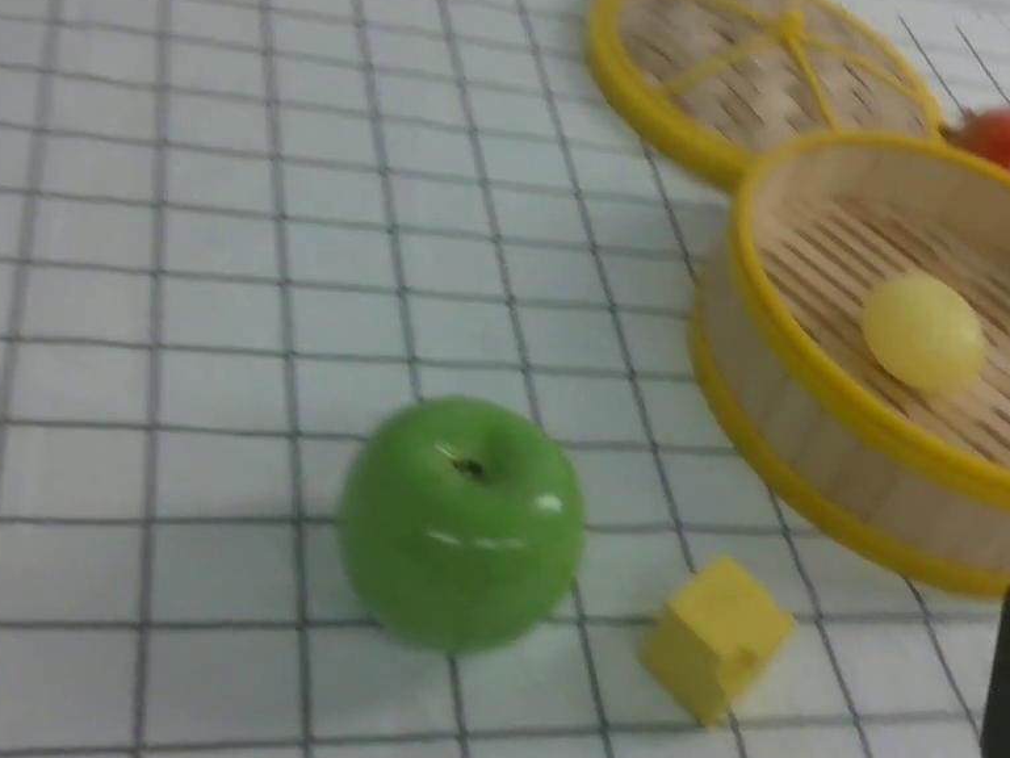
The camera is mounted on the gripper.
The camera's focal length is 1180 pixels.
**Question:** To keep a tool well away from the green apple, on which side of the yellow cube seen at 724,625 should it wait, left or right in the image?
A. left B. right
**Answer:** B.

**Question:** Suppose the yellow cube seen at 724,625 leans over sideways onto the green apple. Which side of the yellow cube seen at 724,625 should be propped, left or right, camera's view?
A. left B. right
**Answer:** A.

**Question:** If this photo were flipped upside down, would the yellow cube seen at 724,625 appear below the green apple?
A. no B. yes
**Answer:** A.

